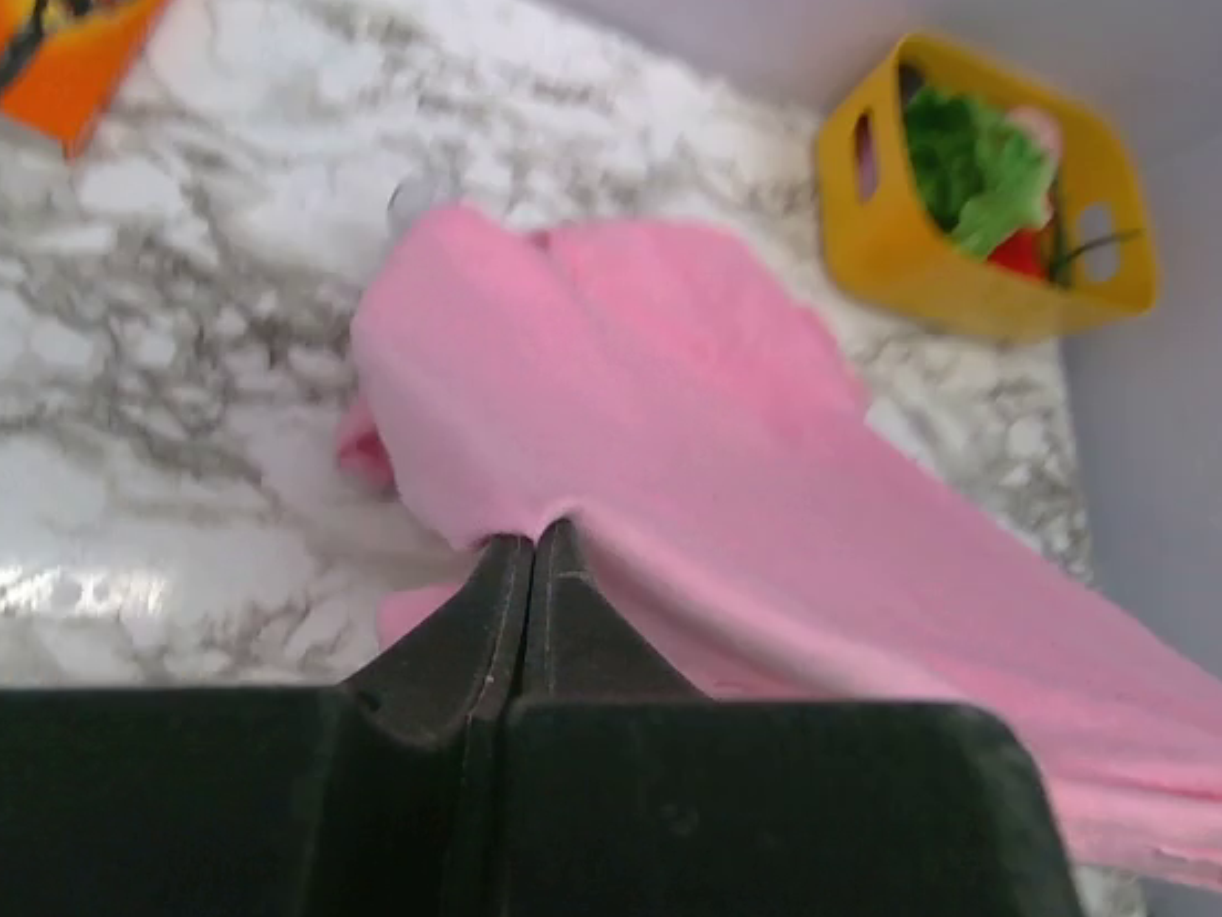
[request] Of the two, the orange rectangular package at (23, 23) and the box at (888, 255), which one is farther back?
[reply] The box sits farther back.
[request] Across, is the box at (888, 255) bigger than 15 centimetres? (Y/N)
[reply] Y
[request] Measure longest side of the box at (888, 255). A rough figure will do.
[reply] I'd put the box at (888, 255) at 33 centimetres.
